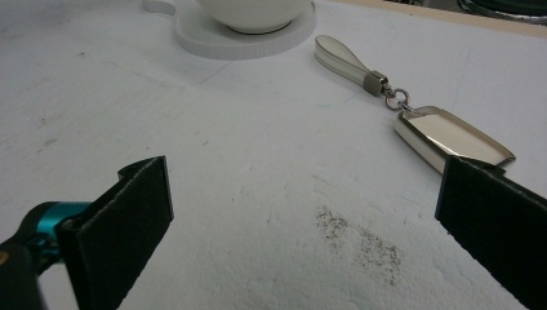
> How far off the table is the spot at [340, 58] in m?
0.015m
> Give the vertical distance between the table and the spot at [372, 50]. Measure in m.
0.000m
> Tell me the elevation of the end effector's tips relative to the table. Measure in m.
0.059m
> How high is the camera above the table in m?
0.149m
